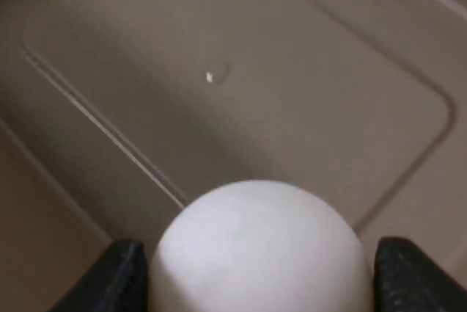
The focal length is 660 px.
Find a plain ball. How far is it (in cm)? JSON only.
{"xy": [260, 286], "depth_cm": 10.1}
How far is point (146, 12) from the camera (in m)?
0.30
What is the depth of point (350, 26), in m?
0.28
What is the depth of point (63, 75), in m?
0.29
